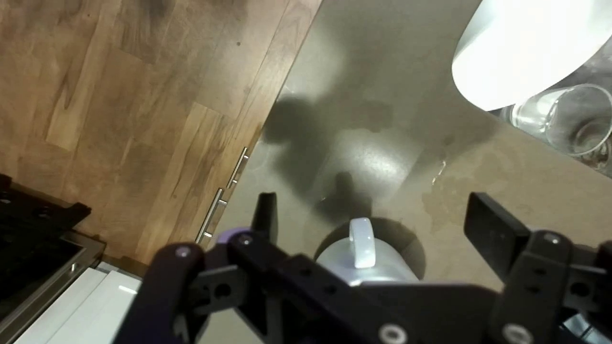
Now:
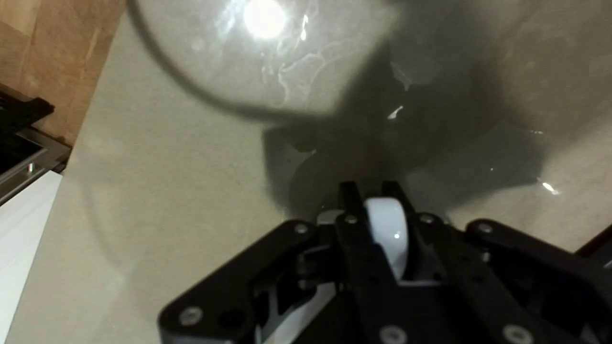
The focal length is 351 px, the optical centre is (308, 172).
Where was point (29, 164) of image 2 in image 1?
[72, 264]
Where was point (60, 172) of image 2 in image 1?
[96, 267]
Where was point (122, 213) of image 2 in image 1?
hidden
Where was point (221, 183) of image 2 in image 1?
hidden
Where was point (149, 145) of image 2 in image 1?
hidden
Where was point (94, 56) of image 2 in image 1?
[127, 161]
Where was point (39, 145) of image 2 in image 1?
[79, 245]
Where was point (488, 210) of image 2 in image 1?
[455, 275]
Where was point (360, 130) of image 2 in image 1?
hidden
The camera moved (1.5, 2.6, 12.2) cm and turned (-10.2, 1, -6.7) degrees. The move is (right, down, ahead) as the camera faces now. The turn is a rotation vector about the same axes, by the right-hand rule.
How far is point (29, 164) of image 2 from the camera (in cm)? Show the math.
In image 1: (72, 264)
Lens distortion: small
Without the rotation = (72, 264) rotated by (10.2, -1, 6.7) degrees = (63, 173)
Parallax in x = 63 − 29 = 34 px
Pixels from centre = 63 − 308 = -245 px
Depth = (focal length × move right − pixels from centre × move ahead) ÷ parallax = (351 × 1.5 − (-245) × 12.2) ÷ 34 = (526.5 − (-2989)) ÷ 34 = 3515.5 ÷ 34 = 103.4 cm
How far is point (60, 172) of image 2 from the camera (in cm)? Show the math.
In image 1: (96, 267)
Lens distortion: small
Without the rotation = (96, 267) rotated by (10.2, -1, 6.7) degrees = (87, 178)
Parallax in x = 87 − 60 = 27 px
Pixels from centre = 87 − 308 = -221 px
Depth = (focal length × move right − pixels from centre × move ahead) ÷ parallax = (351 × 1.5 − (-221) × 12.2) ÷ 27 = (526.5 − (-2696.2)) ÷ 27 = 3222.7 ÷ 27 = 119.4 cm
